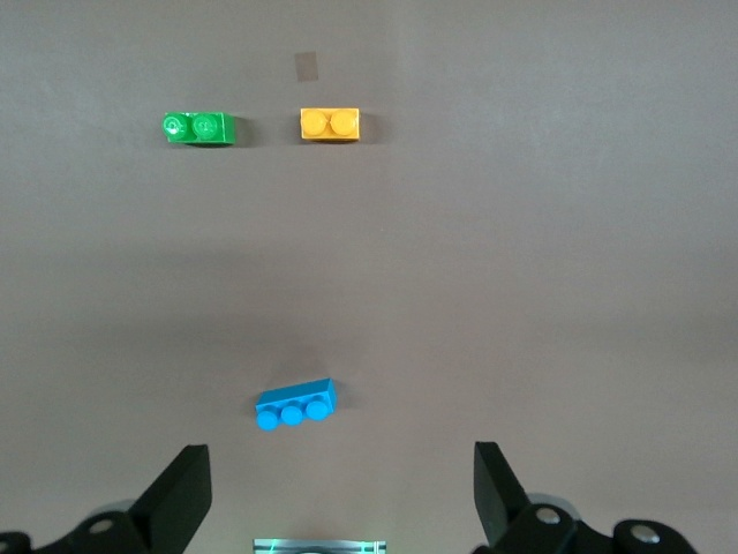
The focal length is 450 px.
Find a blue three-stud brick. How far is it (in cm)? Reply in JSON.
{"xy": [296, 404], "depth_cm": 56.6}
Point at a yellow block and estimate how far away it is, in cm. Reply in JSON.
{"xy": [331, 125], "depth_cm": 47.3}
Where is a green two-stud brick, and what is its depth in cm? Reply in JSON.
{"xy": [197, 127], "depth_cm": 47.3}
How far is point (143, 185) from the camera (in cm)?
53.4
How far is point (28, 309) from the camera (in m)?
0.577
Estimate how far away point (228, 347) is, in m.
0.589
